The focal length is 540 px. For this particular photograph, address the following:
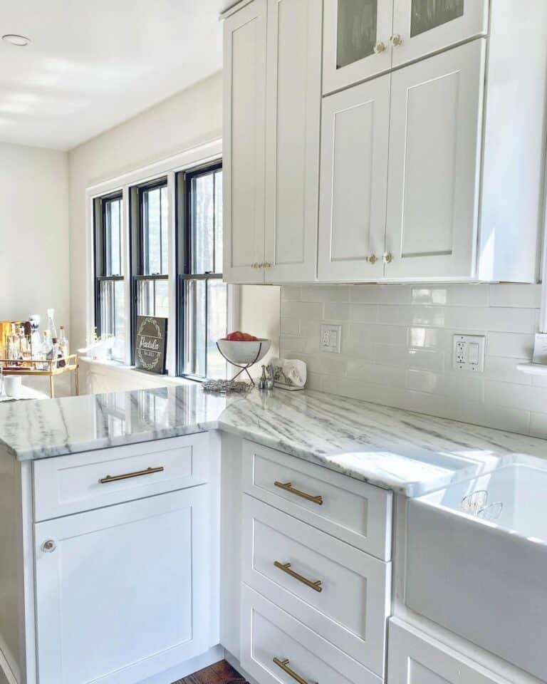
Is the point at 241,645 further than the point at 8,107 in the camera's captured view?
No

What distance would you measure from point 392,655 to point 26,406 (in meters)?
1.44

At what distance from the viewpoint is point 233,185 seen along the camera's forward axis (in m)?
2.21

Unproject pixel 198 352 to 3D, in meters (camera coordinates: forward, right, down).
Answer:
(3.50, -0.49, 0.07)

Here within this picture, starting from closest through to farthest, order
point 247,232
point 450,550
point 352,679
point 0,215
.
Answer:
point 450,550 → point 352,679 → point 247,232 → point 0,215

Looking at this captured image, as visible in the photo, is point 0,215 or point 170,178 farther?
point 0,215

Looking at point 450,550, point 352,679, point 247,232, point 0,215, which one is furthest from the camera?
point 0,215

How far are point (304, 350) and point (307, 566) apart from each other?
108cm

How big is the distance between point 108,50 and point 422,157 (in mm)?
1987

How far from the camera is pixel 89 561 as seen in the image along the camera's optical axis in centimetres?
156

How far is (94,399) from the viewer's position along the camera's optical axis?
2.07m

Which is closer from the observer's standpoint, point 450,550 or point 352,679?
point 450,550

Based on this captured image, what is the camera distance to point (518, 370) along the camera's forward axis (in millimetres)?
1604

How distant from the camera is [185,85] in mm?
3160

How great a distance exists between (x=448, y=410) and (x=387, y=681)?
85 cm

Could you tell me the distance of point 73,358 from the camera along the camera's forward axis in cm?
473

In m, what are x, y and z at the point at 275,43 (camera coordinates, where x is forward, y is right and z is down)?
(1.97, 0.01, -1.09)

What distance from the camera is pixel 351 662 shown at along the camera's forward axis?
1.32m

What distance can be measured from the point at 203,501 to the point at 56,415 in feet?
1.86

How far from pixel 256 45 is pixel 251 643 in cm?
210

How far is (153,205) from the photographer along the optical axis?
3.89m

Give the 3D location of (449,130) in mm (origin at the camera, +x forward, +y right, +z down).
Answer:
(1411, 459, -552)

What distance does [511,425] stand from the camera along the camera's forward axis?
1630 mm
